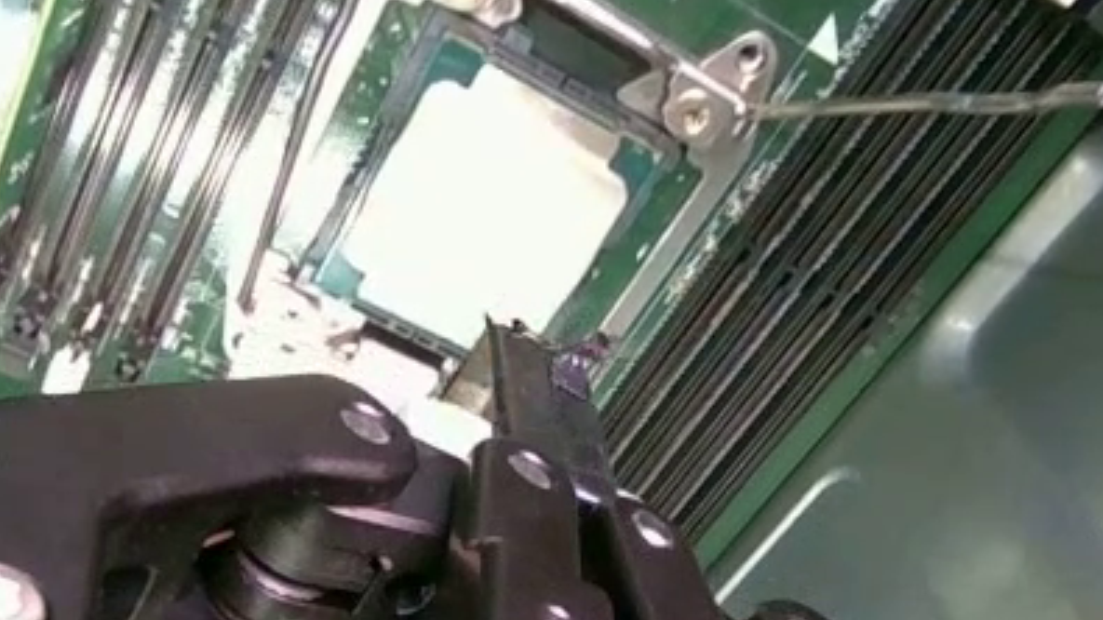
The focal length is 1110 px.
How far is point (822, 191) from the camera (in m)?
0.207
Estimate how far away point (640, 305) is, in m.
0.220
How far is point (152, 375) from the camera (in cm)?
22.8
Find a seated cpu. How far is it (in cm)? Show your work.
Location: (492, 208)
Opposite edges: (421, 325), (551, 104)
Size in the image = sqrt((551 - 421)^2 + (325 - 104)^2) = 256 px
Real size: about 4.8 cm
Depth = focal length * real size / size in the image = 1110 * 4.8 / 256 = 20.8 cm
